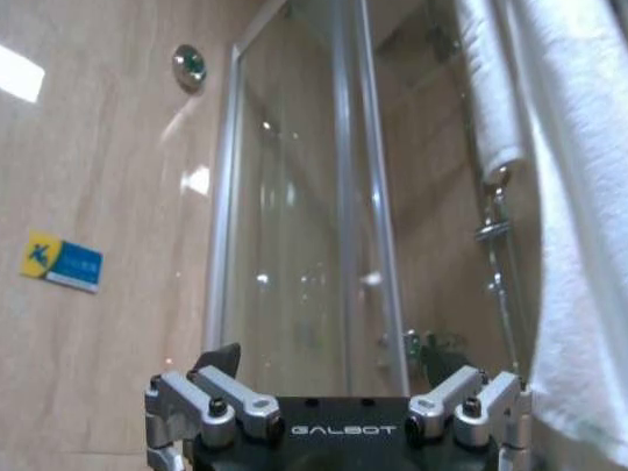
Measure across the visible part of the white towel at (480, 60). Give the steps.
Actual size ≈ 6.2 cm
Edge pixels: (466, 63), (505, 56)
Size in the image = √((505 − 466)² + (63 − 56)²) = 40 px
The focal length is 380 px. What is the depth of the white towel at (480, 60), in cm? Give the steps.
Distance from the camera = focal length × actual size / size in the image = 380 × 6.2 / 40 = 58.9 cm
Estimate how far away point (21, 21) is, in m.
0.750
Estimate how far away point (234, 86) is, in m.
1.073
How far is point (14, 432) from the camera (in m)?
0.586
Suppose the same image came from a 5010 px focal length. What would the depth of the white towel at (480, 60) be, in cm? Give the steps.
Distance from the camera = focal length × actual size / size in the image = 5010 × 6.2 / 40 = 776.5 cm
